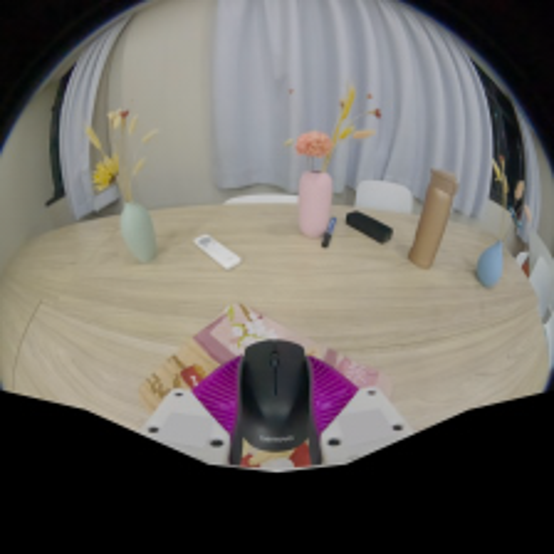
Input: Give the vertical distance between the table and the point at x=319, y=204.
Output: It's 85 millimetres up.
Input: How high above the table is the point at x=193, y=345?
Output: Its height is 0 millimetres.
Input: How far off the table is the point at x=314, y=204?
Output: It's 85 millimetres up.
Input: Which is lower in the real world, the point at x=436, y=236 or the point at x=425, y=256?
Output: It's the point at x=425, y=256.
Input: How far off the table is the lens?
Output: It's 242 millimetres up.
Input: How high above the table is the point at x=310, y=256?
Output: It's 0 millimetres up.
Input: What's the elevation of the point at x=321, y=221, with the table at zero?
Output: It's 45 millimetres up.
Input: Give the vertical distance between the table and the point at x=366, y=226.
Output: Its height is 25 millimetres.
